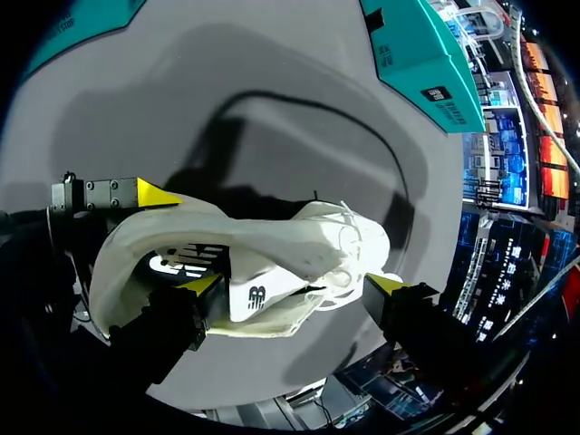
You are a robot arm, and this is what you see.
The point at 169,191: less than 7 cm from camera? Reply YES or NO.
NO
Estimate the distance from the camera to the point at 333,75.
About 22 cm.
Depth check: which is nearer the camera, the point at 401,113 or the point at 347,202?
That would be the point at 347,202.
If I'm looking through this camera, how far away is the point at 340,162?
24 cm from the camera.
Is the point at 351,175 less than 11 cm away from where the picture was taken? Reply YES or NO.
NO
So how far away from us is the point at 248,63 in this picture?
It's roughly 17 cm from the lens.
